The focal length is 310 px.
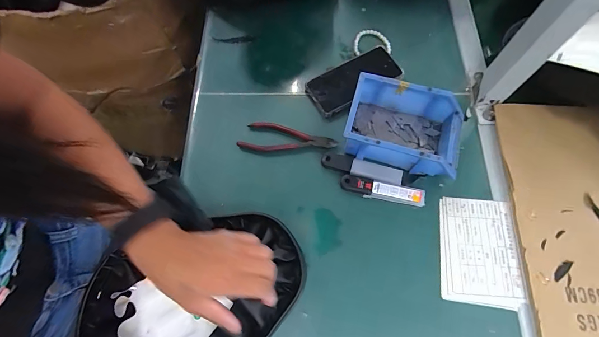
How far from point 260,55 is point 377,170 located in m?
0.32

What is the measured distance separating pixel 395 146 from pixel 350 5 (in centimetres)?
37.0

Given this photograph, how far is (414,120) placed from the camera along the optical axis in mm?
535

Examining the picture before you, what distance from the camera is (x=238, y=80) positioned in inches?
23.33

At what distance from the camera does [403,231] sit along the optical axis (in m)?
0.47

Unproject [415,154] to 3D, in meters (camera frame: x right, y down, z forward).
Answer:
(0.163, -0.019, 0.443)

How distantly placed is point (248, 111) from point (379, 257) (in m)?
0.32

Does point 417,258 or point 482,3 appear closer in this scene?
point 417,258

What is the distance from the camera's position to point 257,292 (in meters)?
0.32

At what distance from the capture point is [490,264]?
460 millimetres

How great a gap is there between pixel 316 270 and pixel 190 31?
610mm

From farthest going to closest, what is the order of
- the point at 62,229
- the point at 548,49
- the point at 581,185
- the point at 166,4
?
the point at 166,4 → the point at 581,185 → the point at 548,49 → the point at 62,229

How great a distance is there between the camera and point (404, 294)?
0.45 m

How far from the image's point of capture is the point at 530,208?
47.8 cm

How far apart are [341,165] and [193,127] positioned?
264 millimetres

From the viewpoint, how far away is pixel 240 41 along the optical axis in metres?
0.61

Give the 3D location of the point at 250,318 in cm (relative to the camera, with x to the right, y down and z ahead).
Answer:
(-5.7, 17.6, 36.8)

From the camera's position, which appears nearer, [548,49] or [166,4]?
[548,49]

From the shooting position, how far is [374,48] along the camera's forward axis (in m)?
0.58

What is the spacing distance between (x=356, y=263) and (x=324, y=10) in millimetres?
485

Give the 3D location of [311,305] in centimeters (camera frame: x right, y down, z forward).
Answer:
(1.7, 19.8, 45.4)

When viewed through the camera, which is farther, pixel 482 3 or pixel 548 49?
pixel 482 3

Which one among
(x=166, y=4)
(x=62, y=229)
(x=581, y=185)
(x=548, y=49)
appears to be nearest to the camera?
(x=62, y=229)
